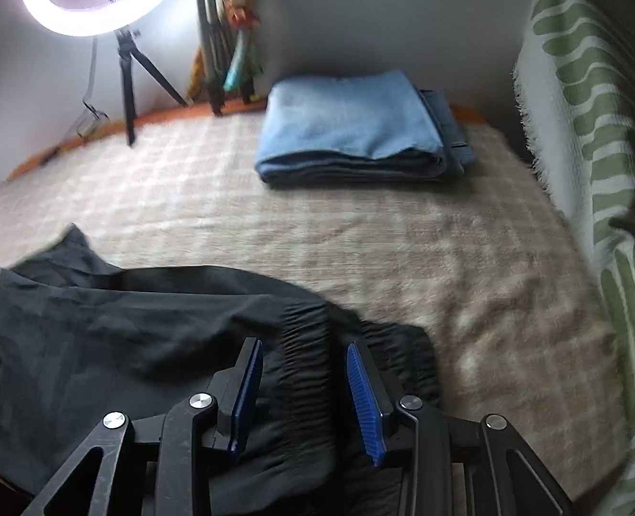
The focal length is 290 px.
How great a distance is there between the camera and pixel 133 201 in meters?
0.310

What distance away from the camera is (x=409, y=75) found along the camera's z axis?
1.484 feet

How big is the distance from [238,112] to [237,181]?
0.620 feet

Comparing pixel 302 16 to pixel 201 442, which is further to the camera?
pixel 302 16

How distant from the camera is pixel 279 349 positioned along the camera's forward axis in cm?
16.4

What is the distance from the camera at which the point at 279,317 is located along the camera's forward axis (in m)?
0.174

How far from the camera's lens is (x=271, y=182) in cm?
31.5

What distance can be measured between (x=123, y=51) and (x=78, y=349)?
0.449 meters

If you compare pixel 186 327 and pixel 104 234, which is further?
pixel 104 234

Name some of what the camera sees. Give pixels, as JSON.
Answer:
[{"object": "green striped pillow", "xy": [603, 138]}]

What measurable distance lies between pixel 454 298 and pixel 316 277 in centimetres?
12.1

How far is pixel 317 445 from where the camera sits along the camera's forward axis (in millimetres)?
137

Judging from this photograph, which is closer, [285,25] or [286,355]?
[286,355]

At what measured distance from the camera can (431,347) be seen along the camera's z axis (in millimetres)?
179

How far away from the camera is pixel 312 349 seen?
0.525 feet

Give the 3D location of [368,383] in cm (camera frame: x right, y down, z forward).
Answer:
(1.6, 3.9, 8.6)

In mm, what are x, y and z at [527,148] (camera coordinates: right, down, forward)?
(358, -186, 382)

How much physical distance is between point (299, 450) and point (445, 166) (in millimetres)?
299
